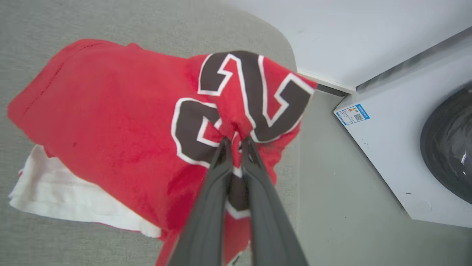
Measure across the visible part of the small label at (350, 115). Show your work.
Actual size ≈ 10.6 cm
Edge pixels: (340, 119), (364, 110)
Size in the image = √((364 - 340)² + (119 - 110)²) = 26 px
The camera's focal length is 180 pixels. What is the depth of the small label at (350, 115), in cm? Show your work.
Distance from the camera = focal length · actual size / size in the image = 180 · 10.6 / 26 = 73.4 cm
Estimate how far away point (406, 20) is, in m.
0.483
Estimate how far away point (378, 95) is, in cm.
67.5
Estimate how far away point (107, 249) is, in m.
0.155
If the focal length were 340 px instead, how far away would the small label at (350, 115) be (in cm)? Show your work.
Distance from the camera = focal length · actual size / size in the image = 340 · 10.6 / 26 = 138.6 cm
